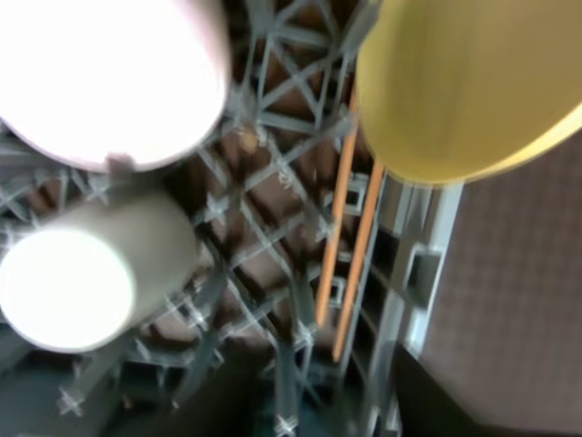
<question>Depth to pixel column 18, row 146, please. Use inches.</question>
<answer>~10.0 in</answer>
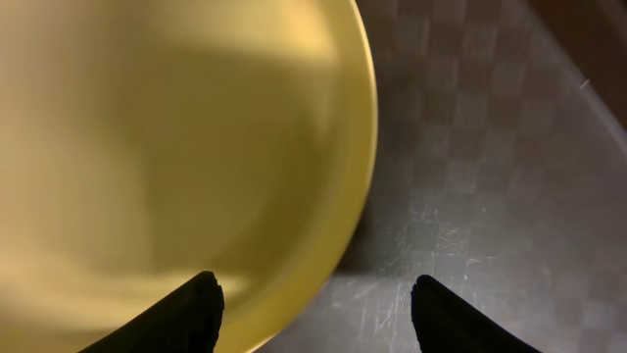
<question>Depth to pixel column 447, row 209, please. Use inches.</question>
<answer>~5.0 in</answer>
